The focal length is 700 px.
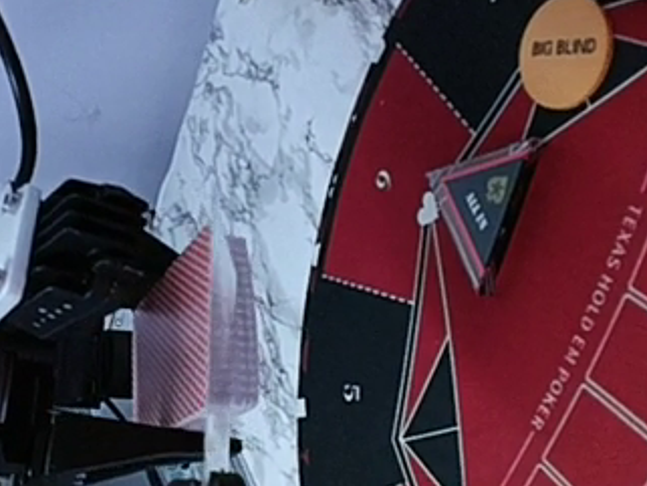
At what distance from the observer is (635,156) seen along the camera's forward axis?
0.783ft

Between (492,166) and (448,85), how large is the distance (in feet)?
0.197

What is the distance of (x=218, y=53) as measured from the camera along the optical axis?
61.9cm

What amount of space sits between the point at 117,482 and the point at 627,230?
0.651m

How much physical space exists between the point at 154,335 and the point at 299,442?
178 mm

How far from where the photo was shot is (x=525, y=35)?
11.29 inches

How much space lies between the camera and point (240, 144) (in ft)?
1.821

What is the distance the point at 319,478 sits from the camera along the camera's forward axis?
0.392 metres

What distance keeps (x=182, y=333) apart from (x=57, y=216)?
8.2 cm

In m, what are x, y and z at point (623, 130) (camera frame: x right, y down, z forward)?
(0.114, -0.039, 0.244)

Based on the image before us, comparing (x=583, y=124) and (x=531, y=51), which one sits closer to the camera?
(x=583, y=124)

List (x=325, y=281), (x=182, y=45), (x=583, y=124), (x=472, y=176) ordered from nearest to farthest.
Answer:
(x=583, y=124), (x=472, y=176), (x=325, y=281), (x=182, y=45)

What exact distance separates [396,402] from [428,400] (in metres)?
0.024

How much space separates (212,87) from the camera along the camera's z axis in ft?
2.041

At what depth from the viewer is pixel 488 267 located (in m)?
0.294

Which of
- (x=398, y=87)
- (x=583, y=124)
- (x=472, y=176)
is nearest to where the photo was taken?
(x=583, y=124)

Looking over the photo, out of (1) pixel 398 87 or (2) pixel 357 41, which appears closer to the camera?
(1) pixel 398 87

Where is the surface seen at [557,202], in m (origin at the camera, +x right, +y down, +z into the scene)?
(0.095, -0.014, 0.271)

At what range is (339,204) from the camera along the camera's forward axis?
414mm

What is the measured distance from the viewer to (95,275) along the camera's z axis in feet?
0.557

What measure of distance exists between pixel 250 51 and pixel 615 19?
1.185 ft

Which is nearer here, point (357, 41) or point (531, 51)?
point (531, 51)

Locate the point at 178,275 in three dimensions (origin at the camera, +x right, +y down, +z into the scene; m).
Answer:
(-0.054, 0.012, 0.259)
